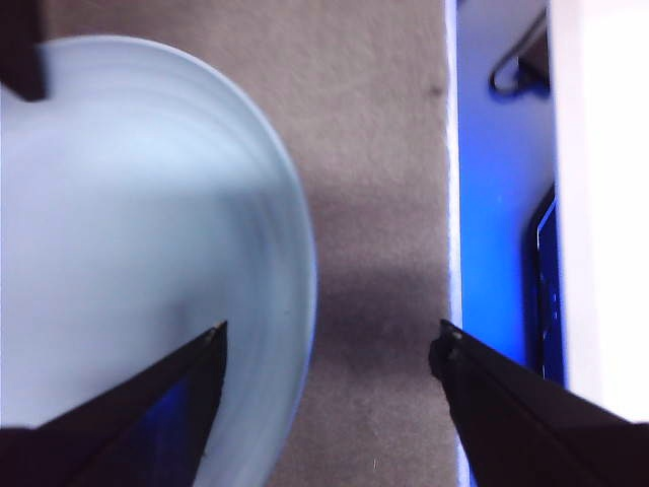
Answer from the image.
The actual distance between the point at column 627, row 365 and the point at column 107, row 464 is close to 21.6 centimeters.
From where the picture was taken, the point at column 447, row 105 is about 25.4 centimeters away.
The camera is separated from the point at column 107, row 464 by 7.4 centimeters.
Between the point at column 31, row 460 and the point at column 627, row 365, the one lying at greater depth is the point at column 627, row 365.
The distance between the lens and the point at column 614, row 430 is 6.5 centimeters.
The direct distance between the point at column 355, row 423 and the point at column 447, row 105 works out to 18.2 centimeters.
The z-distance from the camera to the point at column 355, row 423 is 25.1 centimeters.
